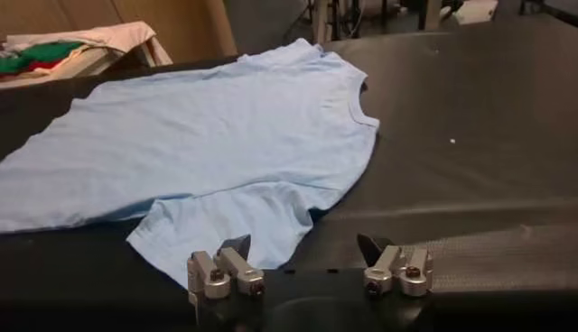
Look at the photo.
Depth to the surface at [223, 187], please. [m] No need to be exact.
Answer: Depth: 0.35 metres.
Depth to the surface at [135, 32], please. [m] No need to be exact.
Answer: Depth: 1.13 metres.
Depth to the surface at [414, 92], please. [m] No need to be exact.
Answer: Depth: 0.45 metres.
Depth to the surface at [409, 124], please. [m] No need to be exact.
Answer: Depth: 0.39 metres.
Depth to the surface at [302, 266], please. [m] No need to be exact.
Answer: Depth: 0.26 metres.
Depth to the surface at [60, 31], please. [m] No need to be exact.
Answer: Depth: 1.92 metres.
